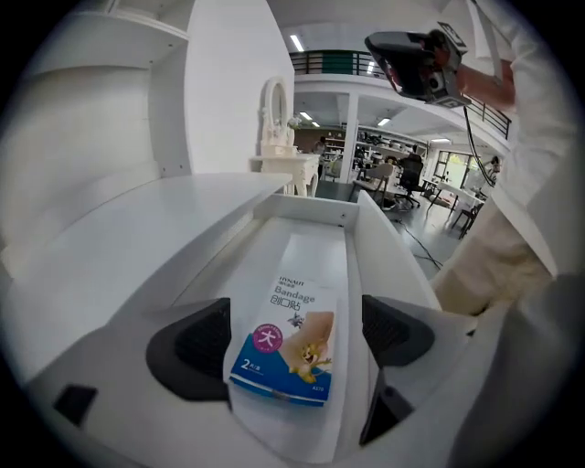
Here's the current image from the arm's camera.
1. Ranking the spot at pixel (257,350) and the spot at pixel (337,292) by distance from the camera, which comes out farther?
The spot at pixel (337,292) lies farther out.
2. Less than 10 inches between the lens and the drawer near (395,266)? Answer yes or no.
Yes.
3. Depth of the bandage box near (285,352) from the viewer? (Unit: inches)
Estimated at 4.3 inches.
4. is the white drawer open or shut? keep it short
Pulled open
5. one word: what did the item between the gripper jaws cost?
Unknown
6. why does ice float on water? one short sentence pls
Ice is less dense than liquid water because its molecules spread out when they freeze.
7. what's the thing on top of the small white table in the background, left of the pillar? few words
A white-framed vanity mirror
